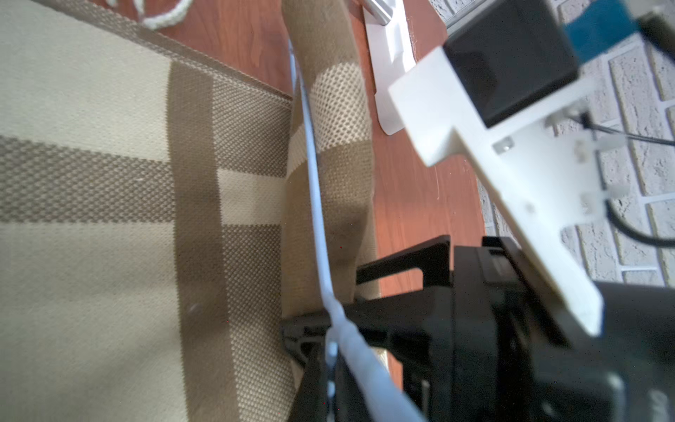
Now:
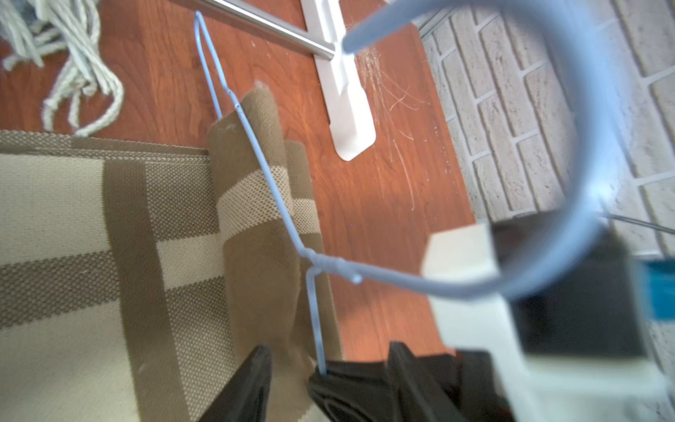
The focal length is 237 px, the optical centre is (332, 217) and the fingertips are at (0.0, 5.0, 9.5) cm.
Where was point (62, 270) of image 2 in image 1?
[115, 170]
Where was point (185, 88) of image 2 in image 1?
[248, 11]
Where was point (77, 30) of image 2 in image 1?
out of view
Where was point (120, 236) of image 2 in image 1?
[181, 150]
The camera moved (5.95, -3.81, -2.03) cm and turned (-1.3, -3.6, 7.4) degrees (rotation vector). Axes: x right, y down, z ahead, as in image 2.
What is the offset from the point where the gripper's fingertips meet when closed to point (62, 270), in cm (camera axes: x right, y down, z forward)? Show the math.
Same point in image 1: (115, 170)
Lens distortion: small, but non-square pixels can throw off triangulation
Depth ≈ 13.5 cm
Right of the camera ≈ -15.4 cm
Down from the camera ≈ 2.8 cm
From the fingertips = (right, down, depth) - fingertips = (-15.4, 2.8, 13.5) - (0.0, 5.0, 9.5) = (-15.4, -2.2, 4.0) cm
Would the fingertips close on that exact spot? no
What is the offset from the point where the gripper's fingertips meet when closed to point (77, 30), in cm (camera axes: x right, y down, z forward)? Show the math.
Same point in image 1: out of view, so can't triangulate
Depth ≈ 15.0 cm
Right of the camera ≈ -16.1 cm
Down from the camera ≈ -11.2 cm
From the fingertips = (right, down, depth) - fingertips = (-16.1, -11.2, 15.0) - (0.0, 5.0, 9.5) = (-16.1, -16.2, 5.5) cm
Would the fingertips close on that exact spot? no
